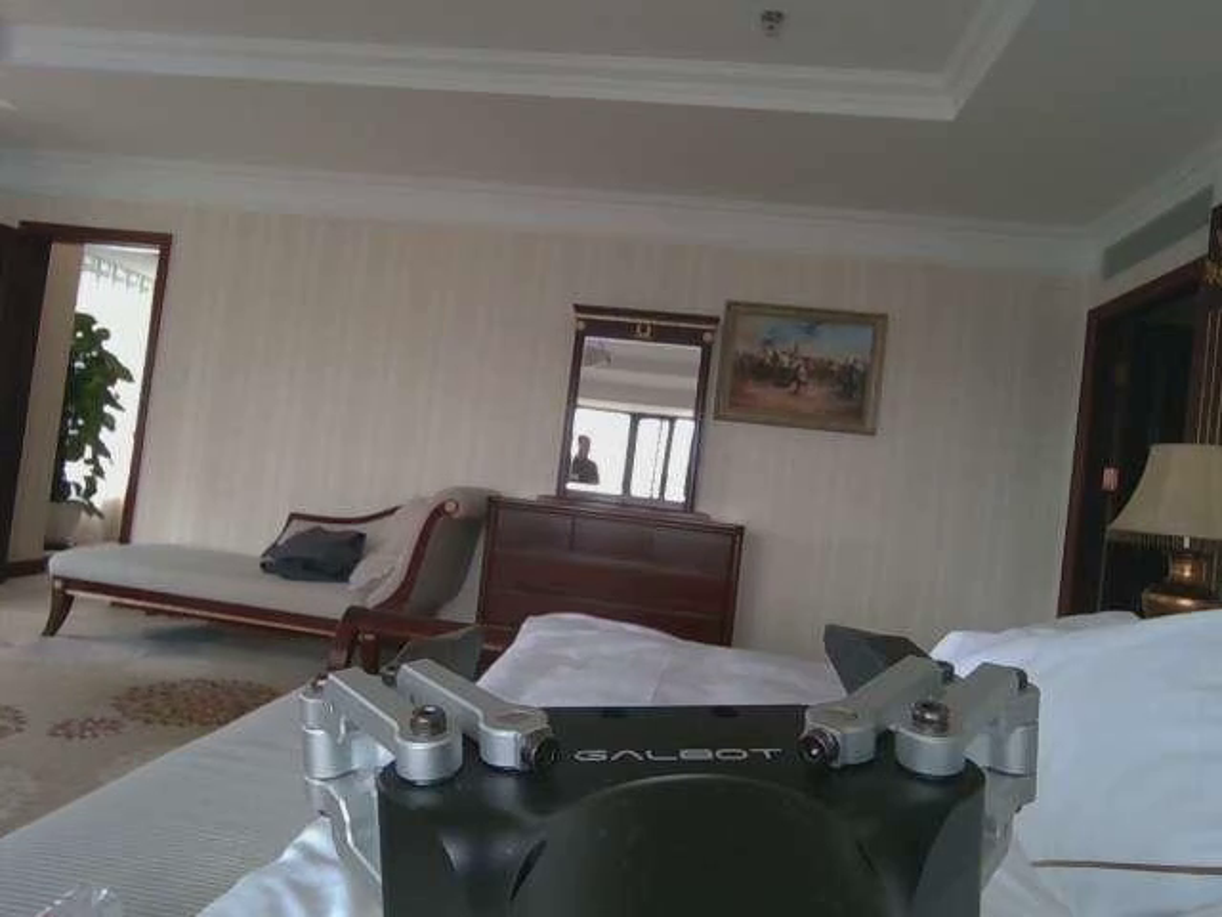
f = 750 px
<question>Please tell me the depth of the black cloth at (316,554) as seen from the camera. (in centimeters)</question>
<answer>About 335.7 cm</answer>
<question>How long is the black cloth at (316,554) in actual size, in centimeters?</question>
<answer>About 44.1 cm</answer>
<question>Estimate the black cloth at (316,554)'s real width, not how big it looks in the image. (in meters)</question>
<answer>About 0.248 m</answer>
